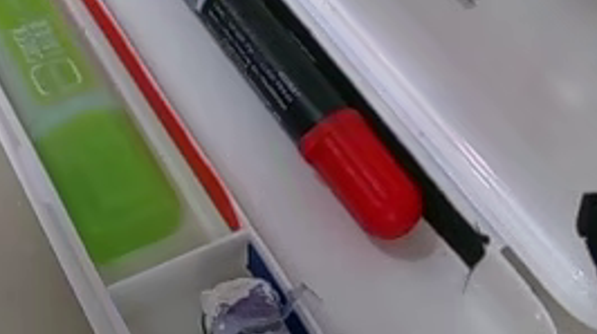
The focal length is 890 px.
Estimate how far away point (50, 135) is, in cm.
23.1
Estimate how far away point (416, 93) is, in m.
0.242
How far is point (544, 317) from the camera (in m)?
0.198
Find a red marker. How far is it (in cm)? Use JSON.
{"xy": [342, 144], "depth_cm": 22.4}
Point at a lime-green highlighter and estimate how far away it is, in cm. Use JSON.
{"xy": [117, 193], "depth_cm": 22.3}
